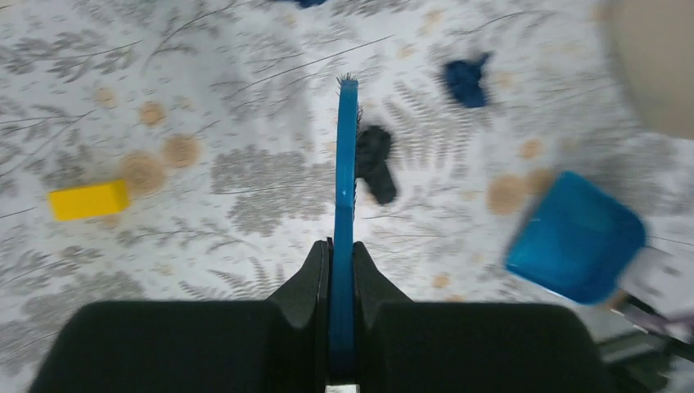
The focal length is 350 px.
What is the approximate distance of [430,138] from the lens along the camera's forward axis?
1.166 feet

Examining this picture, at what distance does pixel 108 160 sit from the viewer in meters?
0.307

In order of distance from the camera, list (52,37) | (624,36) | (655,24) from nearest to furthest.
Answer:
(52,37)
(655,24)
(624,36)

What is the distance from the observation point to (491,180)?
379 mm

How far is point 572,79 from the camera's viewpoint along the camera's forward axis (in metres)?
0.367

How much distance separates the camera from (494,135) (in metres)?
0.367

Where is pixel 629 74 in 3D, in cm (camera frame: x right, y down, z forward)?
(29.4, -13.1, 36.3)

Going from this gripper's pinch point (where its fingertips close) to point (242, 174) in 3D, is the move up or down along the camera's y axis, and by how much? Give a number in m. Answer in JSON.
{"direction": "up", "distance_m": 0.043}

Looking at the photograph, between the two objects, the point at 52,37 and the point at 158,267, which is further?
the point at 158,267

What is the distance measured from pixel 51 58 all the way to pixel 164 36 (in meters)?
0.089

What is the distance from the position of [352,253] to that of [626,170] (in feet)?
1.436

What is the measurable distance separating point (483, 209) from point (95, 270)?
0.395 metres

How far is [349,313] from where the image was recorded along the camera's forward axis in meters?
0.095

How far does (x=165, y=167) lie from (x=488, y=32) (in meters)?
0.331

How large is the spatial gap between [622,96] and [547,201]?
139mm

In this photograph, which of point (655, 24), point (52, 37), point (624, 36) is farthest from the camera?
point (624, 36)

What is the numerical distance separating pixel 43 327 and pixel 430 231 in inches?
15.44

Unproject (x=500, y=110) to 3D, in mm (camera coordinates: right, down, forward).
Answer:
(157, -92, 361)

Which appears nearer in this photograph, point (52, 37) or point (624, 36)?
point (52, 37)

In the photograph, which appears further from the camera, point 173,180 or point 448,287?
point 448,287

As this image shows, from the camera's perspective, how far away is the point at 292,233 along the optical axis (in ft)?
1.161

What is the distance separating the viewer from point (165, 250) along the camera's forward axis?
33.5 centimetres

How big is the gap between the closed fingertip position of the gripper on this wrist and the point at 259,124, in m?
0.210

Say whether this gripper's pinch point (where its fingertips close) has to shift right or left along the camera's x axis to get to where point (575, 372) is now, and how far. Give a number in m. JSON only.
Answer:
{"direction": "right", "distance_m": 0.022}

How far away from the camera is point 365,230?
0.367 m

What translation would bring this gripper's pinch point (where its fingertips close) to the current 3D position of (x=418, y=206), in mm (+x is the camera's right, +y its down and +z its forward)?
(76, -12, 222)

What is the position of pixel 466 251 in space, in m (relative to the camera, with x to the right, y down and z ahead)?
(0.133, 0.058, 0.396)
